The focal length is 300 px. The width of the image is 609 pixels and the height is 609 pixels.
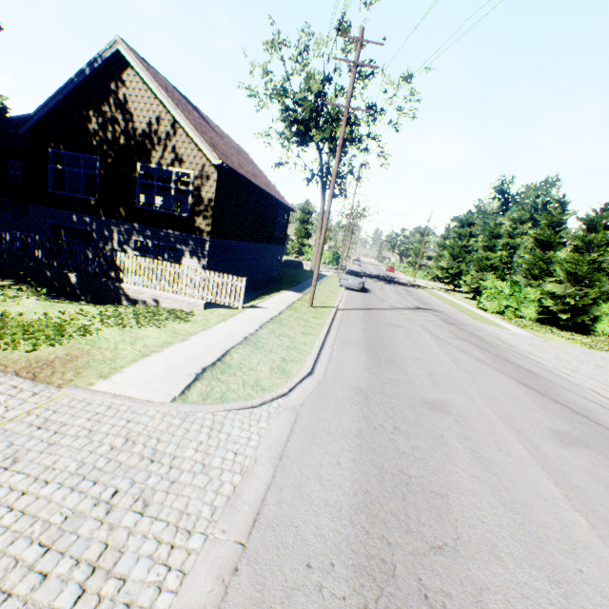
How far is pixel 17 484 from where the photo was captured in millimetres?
3197

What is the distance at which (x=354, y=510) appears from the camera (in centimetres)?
368

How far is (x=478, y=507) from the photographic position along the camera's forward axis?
13.4 ft

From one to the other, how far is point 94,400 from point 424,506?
5.11 m

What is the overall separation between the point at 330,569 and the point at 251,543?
805 millimetres

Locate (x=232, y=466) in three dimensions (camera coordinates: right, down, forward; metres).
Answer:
(-0.94, 2.13, 3.99)

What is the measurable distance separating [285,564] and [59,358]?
576cm

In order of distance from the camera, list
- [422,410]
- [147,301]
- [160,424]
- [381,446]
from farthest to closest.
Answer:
1. [147,301]
2. [422,410]
3. [381,446]
4. [160,424]

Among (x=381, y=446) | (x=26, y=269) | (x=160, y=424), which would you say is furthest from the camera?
(x=26, y=269)

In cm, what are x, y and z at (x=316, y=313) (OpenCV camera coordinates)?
(54, 41, 1370)

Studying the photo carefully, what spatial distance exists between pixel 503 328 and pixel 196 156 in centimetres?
2010

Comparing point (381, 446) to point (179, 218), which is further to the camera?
point (179, 218)

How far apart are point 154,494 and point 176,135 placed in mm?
15148

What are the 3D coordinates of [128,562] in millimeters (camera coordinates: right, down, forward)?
(-1545, 2274, 2680)

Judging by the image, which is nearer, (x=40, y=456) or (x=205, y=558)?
(x=205, y=558)

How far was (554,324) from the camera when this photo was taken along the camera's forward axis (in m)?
26.5

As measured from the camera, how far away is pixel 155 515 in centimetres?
315

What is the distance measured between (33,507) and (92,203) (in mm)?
16347

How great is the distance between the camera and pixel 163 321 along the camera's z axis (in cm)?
925

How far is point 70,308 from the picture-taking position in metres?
9.00

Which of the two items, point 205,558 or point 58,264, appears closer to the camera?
point 205,558

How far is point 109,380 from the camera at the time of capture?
539 centimetres

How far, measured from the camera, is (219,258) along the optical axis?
16.0m
